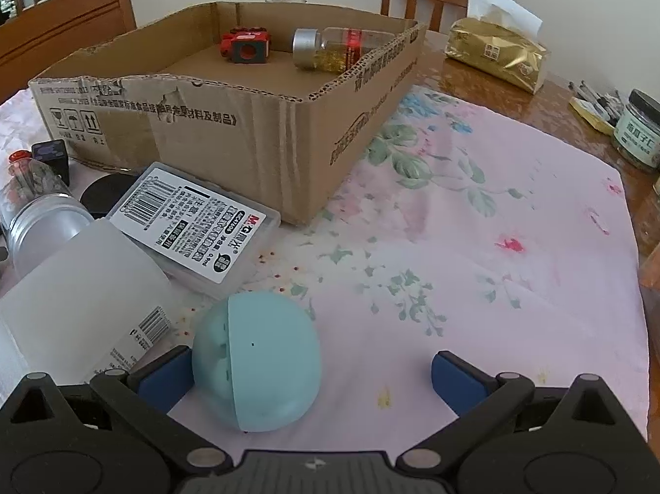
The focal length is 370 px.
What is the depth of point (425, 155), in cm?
24.7
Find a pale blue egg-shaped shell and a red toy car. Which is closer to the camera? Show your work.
Pale blue egg-shaped shell: pixel (256, 361), depth ≈ 11.3 cm
Red toy car: pixel (246, 46), depth ≈ 31.1 cm
Comparison: 11.3 < 31.1
Closer: pale blue egg-shaped shell
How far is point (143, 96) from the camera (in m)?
0.16
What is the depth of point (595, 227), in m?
0.21
